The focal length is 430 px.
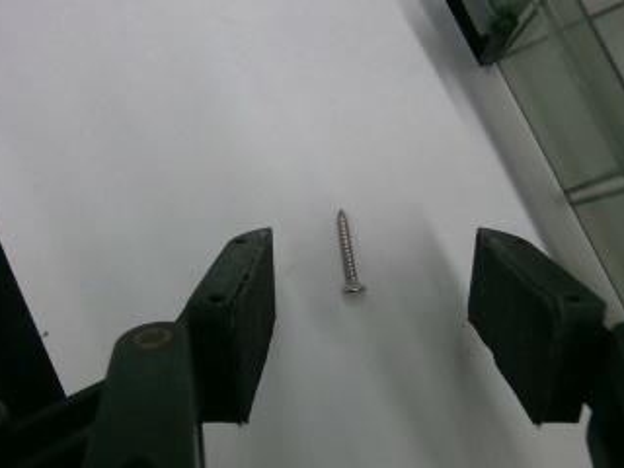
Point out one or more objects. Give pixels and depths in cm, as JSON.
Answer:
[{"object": "small silver screw", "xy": [348, 252], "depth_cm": 12.4}, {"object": "white table", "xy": [119, 117], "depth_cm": 13.3}]

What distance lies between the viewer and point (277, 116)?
0.130m

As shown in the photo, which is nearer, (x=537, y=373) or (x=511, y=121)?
(x=537, y=373)

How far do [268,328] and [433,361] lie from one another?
55mm

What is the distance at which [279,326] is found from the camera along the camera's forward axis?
124 millimetres

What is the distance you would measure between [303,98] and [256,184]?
30 millimetres

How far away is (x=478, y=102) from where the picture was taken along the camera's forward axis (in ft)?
0.415

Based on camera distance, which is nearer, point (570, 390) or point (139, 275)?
point (570, 390)

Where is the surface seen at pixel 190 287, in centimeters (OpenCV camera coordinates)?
(-3.6, 1.6, 12.7)

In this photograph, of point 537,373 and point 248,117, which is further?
point 248,117

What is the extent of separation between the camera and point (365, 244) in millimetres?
125

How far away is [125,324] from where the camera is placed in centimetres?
12.7

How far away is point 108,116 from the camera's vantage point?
0.437 ft

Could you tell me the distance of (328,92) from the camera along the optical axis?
130 mm

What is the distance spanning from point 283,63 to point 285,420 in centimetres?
10.6

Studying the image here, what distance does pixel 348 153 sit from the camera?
5.02 inches

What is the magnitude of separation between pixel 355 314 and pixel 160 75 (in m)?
0.094

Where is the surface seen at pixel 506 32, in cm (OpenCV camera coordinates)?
(4.9, -5.1, 10.4)
